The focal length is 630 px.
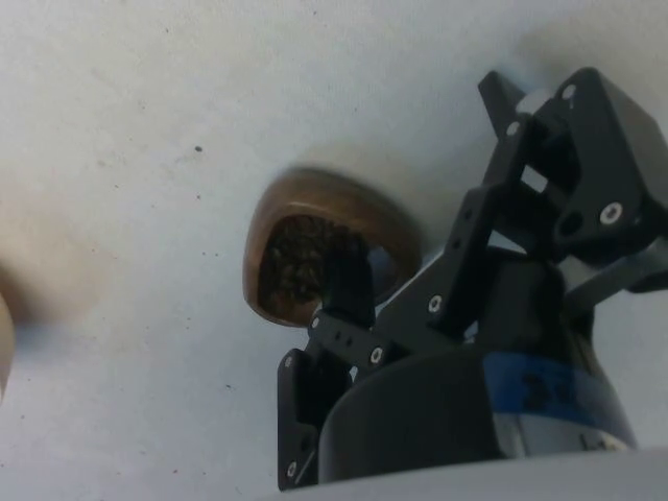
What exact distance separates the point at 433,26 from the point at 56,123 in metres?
0.16

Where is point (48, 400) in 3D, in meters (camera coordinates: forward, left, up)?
(0.445, 0.200, -0.096)

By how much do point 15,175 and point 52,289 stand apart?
0.08 m

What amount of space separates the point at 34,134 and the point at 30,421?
0.27m

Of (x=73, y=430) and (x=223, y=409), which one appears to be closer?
(x=223, y=409)

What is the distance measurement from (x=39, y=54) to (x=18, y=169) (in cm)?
6.6

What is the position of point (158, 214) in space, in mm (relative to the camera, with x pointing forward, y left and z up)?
(306, 85, 23)

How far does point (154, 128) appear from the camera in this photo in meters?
0.27

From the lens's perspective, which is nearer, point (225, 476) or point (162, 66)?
point (162, 66)

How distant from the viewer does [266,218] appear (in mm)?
269

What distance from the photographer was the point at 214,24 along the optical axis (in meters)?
0.23

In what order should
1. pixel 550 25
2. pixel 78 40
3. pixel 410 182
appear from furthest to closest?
pixel 410 182 → pixel 78 40 → pixel 550 25

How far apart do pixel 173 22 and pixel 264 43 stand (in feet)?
0.11

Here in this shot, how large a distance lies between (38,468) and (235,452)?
18.4 cm

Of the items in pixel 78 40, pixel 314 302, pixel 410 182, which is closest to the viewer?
pixel 78 40

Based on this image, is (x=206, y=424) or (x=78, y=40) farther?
(x=206, y=424)

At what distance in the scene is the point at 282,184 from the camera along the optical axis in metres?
0.27

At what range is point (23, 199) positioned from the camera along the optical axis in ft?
1.01

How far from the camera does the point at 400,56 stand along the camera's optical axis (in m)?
0.23

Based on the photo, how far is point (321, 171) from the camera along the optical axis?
0.28 m

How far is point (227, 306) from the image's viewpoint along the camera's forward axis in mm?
349

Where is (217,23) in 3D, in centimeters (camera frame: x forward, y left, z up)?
(23.3, 4.3, 8.7)

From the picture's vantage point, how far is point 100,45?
245 mm
